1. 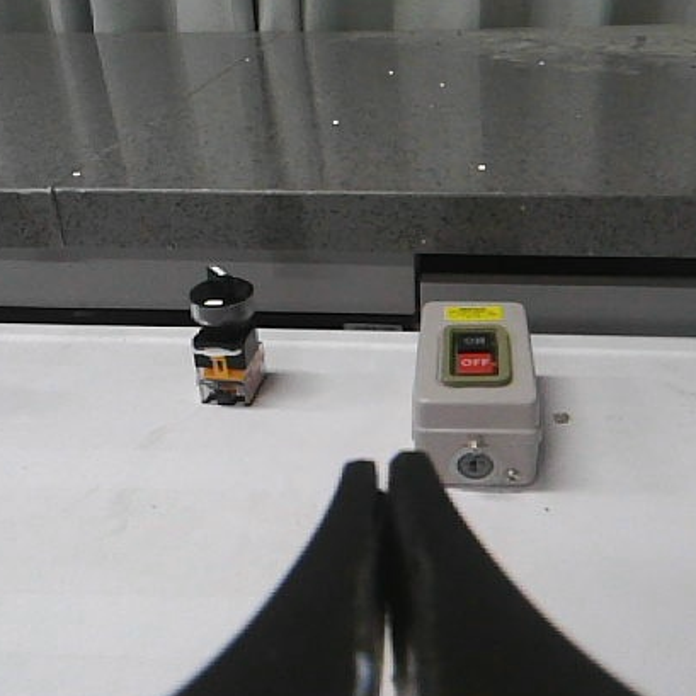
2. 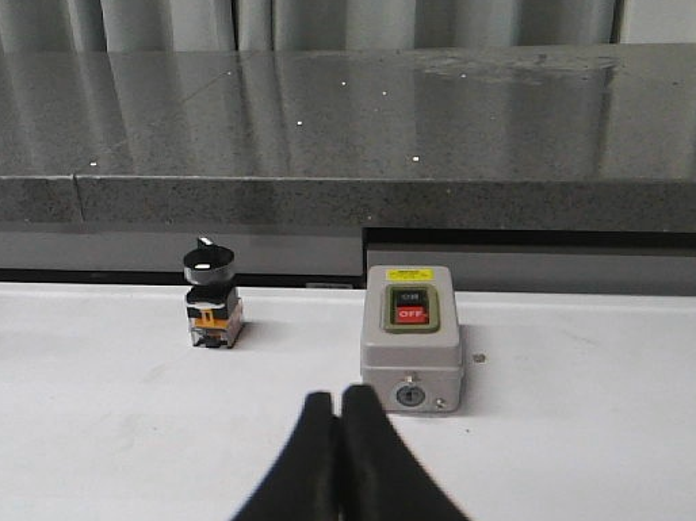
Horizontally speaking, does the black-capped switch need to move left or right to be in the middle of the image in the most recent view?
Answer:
right
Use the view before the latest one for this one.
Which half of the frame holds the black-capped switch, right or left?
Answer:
left
